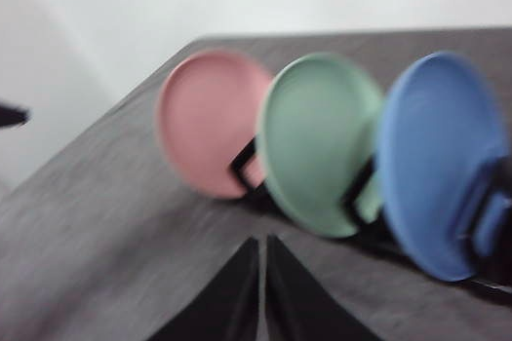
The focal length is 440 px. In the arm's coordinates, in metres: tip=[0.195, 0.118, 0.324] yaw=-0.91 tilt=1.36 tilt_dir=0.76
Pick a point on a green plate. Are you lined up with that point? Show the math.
Green plate: pixel (316, 123)
Spot straight below the gripper: below the picture
Offset right in the picture ≈ -0.004 m
Offset up in the picture ≈ 0.332 m
Picture right, in the arm's axes = (cos(yaw), sin(yaw)) = (cos(-0.91), sin(-0.91)) = (0.614, -0.790)
Picture up, in the arm's axes = (-sin(yaw), cos(yaw)) = (0.790, 0.614)
Move = offset right · picture right + offset up · picture up = -0.004 · (0.614, -0.790) + 0.332 · (0.790, 0.614) = (0.260, 0.207) m
New position = tip + move = (0.195, 0.118) + (0.260, 0.207) = (0.455, 0.325) m
Distance to move = √(0.260² + 0.207²) = 0.332 m
Lined up (within 0.02 m)? 0.332 ≥ 0.02, so no
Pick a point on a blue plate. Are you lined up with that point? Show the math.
Blue plate: pixel (442, 142)
Spot straight below the gripper: below the picture
Offset right in the picture ≈ 0.106 m
Offset up in the picture ≈ 0.263 m
Picture right, in the arm's axes = (cos(yaw), sin(yaw)) = (cos(-0.91), sin(-0.91)) = (0.614, -0.790)
Picture up, in the arm's axes = (-sin(yaw), cos(yaw)) = (0.790, 0.614)
Move = offset right · picture right + offset up · picture up = 0.106 · (0.614, -0.790) + 0.263 · (0.790, 0.614) = (0.273, 0.078) m
New position = tip + move = (0.195, 0.118) + (0.273, 0.078) = (0.468, 0.196) m
Distance to move = √(0.273² + 0.078²) = 0.284 m
Lined up (within 0.02 m)? 0.284 ≥ 0.02, so no
